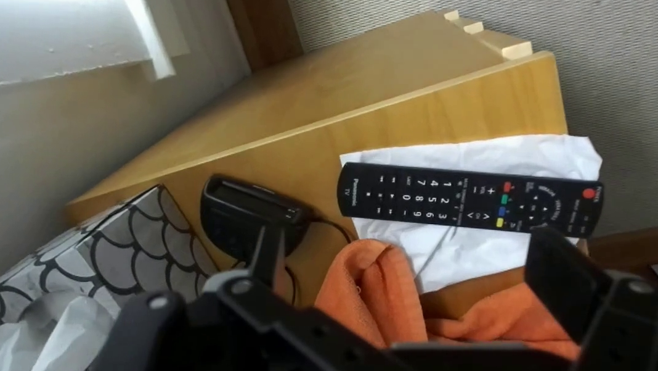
Operator: Which of pixel (310,63) and pixel (593,94) is the camera farther from?
Robot: Pixel (593,94).
Operator: how far apart pixel (493,60) and pixel (163,8)
Robot: 560mm.
Operator: Check whether pixel (613,194) lies at a greater depth than pixel (519,82).
Robot: Yes.
